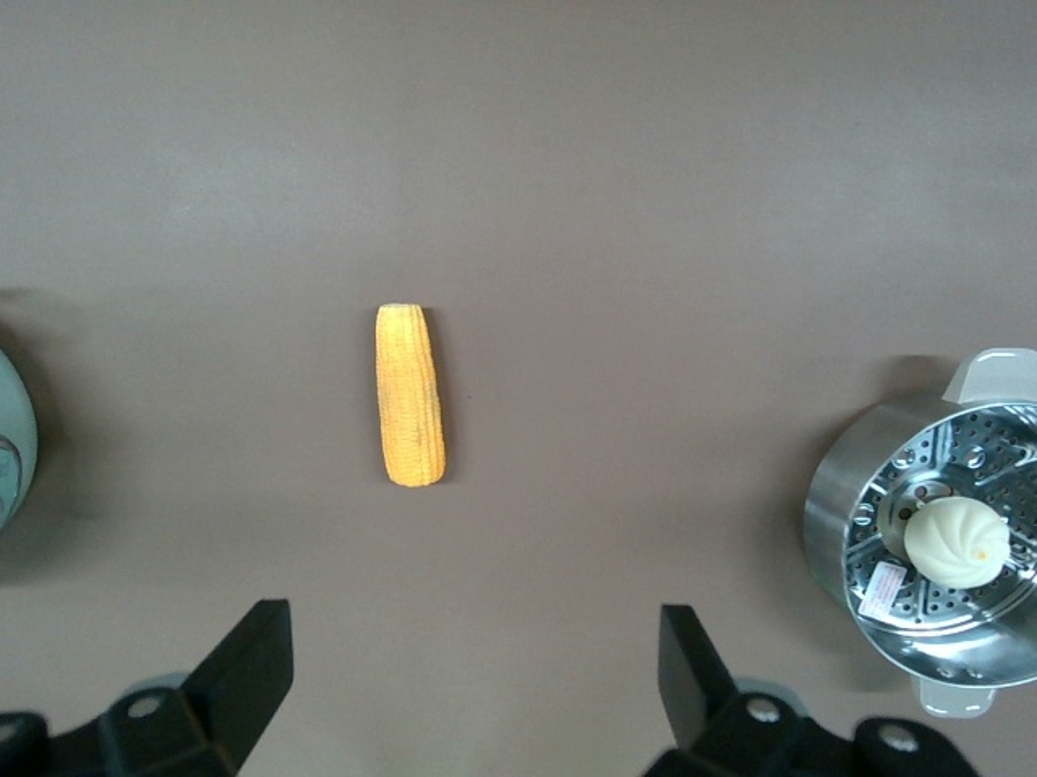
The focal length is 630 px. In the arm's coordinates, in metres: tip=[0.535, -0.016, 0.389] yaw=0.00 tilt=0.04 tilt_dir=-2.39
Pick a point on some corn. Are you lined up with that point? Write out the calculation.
Corn: at (409, 397)
Where the gripper would land: (520, 394)
Gap right in the image ~ -0.089 m
Gap up in the image ~ 0.005 m
Image right, in the arm's axes = (cos(yaw), sin(yaw)) = (cos(0.00), sin(0.00)) = (1.000, 0.000)
Image up, in the arm's axes = (-sin(yaw), cos(yaw)) = (0.000, 1.000)
Move = gap right * image right + gap up * image up = -0.089 * (1.000, 0.000) + 0.005 * (0.000, 1.000) = (-0.089, 0.005) m
New position = tip + move = (0.535, -0.016) + (-0.089, 0.005) = (0.446, -0.011) m
Distance to move = sqrt((-0.089)**2 + 0.005**2) = 0.089 m
Lined up (within 0.02 m)? 0.089 >= 0.02, so no
